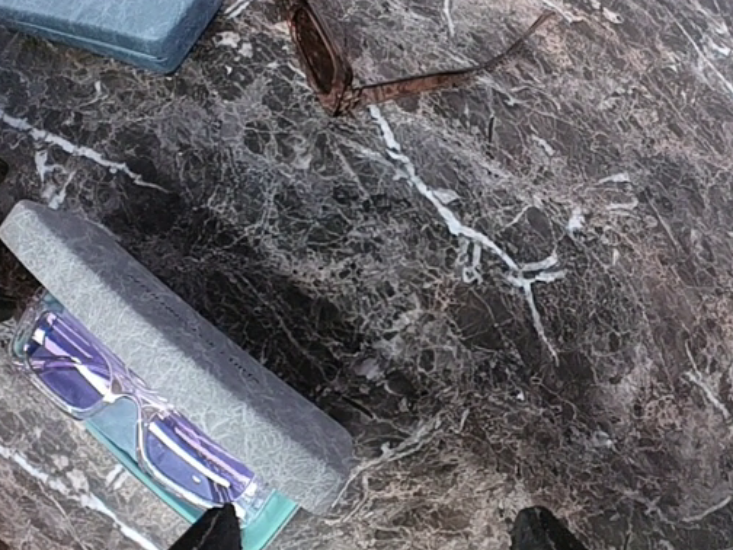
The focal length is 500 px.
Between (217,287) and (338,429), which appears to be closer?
(338,429)

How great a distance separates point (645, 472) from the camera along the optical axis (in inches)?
9.26

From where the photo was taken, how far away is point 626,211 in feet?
0.857

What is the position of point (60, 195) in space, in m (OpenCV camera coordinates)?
(-0.170, -0.044, 0.240)

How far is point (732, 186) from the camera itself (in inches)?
10.73

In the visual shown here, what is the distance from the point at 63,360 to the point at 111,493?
74mm

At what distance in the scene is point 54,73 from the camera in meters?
0.252

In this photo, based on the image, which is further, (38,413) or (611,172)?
(611,172)

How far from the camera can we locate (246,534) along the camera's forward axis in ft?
0.655

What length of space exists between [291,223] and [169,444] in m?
0.121

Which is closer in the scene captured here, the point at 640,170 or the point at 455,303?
the point at 455,303

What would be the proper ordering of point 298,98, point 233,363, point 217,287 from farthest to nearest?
point 298,98, point 217,287, point 233,363

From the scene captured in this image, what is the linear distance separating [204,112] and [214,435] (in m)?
0.180

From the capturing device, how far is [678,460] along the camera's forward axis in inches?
9.35

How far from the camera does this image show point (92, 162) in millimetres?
244

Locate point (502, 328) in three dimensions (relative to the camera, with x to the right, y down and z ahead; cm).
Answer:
(6.8, 2.7, 24.4)

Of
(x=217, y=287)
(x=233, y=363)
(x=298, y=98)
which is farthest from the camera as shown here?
(x=298, y=98)

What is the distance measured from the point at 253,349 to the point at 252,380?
58mm

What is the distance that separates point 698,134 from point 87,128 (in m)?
0.385

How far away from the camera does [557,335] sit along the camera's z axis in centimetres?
24.5

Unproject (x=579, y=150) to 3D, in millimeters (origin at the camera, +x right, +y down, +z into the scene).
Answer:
(123, -73, 266)

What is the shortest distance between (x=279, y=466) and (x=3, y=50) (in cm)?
32.4

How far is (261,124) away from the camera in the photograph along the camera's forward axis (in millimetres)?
254
